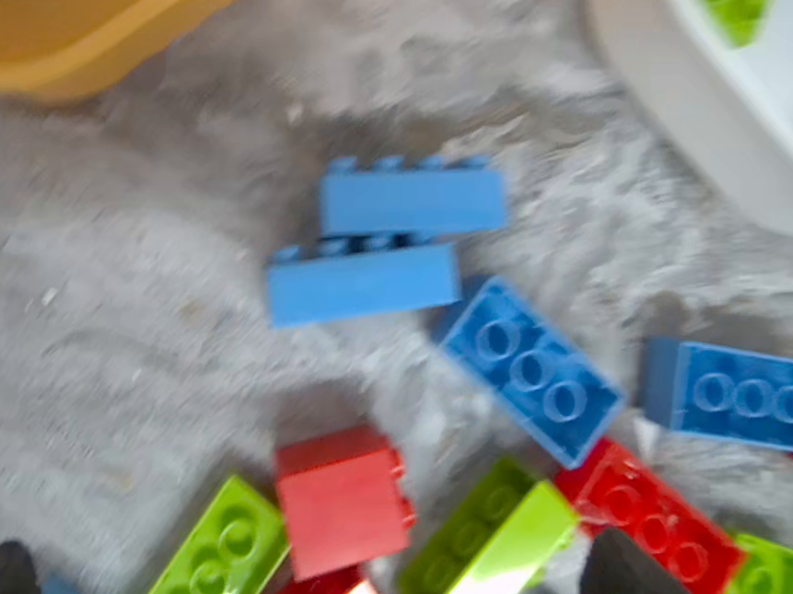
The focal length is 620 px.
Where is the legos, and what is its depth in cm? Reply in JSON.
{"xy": [527, 368], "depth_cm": 22.5}
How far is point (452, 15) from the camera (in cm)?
24.7
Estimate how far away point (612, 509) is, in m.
0.23
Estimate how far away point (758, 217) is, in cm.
24.0
